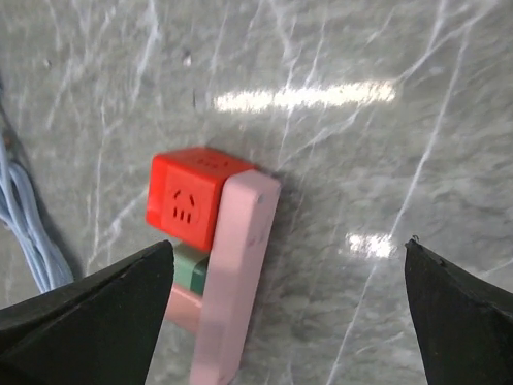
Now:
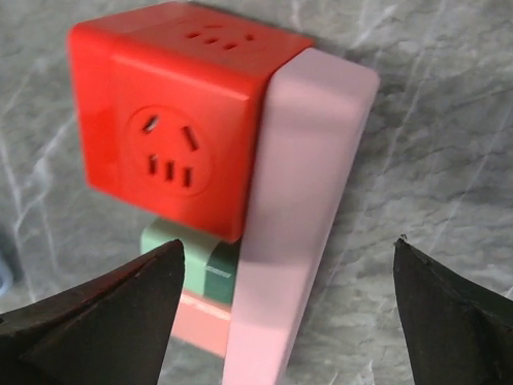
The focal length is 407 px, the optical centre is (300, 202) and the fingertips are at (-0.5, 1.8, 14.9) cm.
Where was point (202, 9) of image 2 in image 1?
[211, 150]
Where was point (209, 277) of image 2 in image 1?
[194, 276]
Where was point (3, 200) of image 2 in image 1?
[87, 243]
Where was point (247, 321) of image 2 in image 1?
[210, 309]
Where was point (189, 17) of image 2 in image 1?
[203, 153]
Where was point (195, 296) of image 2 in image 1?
[184, 290]
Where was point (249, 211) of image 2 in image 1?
[214, 238]
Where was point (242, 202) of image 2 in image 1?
[211, 232]
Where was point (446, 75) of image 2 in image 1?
[315, 186]
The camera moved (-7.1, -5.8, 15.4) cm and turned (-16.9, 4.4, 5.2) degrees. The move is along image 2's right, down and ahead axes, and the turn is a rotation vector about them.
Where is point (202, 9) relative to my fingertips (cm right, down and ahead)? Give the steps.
In image 1: (211, 150)
Lens distortion: small
Without the rotation = (211, 150) rotated by (16.9, -4.4, -5.2) degrees = (158, 28)
Parallax in x = 158 - 202 = -44 px
Pixels from centre = 158 - 300 = -142 px
Depth = (focal length · move right - pixels from centre · move ahead) / parallax = (407 · (-7.1) - (-142) · 15.4) / (-44) = (-2889.7 - (-2186.8)) / (-44) = -702.9 / (-44) = 16.0 cm
Right of the camera = (x - centre x) · depth / focal length = (202 - 300) · 16.0 / 407 = -3.9 cm
Down from the camera = (y - centre y) · depth / focal length = (9 - 202) · 16.0 / 407 = -7.6 cm
Offset = (right, down, depth) - fingertips = (-3.9, -7.6, 16.0) - (-0.5, 1.8, 14.9) = (-3.4, -9.4, 1.1) cm
Between the fingers? no
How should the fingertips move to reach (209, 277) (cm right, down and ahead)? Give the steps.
In image 1: (194, 276)
Lens distortion: small
Without the rotation = (194, 276) rotated by (16.9, -4.4, -5.2) degrees = (163, 166)
Parallax in y = 166 - 277 = -111 px
Pixels from centre = 166 - 202 = -36 px
Depth = (focal length · move down - pixels from centre · move ahead) / parallax = (407 · (-5.8) - (-36) · 15.4) / (-111) = (-2360.6 - (-554.4)) / (-111) = -1806.2 / (-111) = 16.3 cm
Right of the camera = (x - centre x) · depth / focal length = (209 - 300) · 16.3 / 407 = -3.6 cm
Down from the camera = (y - centre y) · depth / focal length = (277 - 202) · 16.3 / 407 = 3.0 cm
Offset = (right, down, depth) - fingertips = (-3.6, 3.0, 16.3) - (-0.5, 1.8, 14.9) = (-3.1, 1.2, 1.4) cm
Between the fingers? maybe
